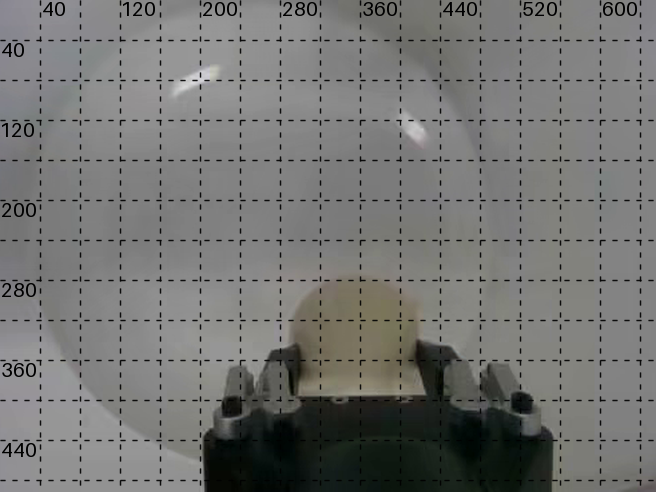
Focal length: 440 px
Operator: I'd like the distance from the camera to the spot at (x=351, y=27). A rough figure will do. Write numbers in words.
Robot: three hundred forty-eight millimetres
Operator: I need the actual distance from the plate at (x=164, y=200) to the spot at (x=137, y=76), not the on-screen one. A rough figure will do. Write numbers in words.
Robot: eighty-six millimetres
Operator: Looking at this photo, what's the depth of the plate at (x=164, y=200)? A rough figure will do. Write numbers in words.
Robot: three hundred eighteen millimetres
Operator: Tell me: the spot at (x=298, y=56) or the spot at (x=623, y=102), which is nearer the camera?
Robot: the spot at (x=298, y=56)
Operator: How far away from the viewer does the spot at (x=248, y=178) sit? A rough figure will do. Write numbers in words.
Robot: three hundred thirty-one millimetres
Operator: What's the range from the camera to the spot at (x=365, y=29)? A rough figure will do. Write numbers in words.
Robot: three hundred fifty-one millimetres
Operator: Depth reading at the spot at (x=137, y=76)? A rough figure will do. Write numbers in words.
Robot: three hundred nine millimetres
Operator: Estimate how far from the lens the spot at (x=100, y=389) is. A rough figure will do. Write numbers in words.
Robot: three hundred fourteen millimetres
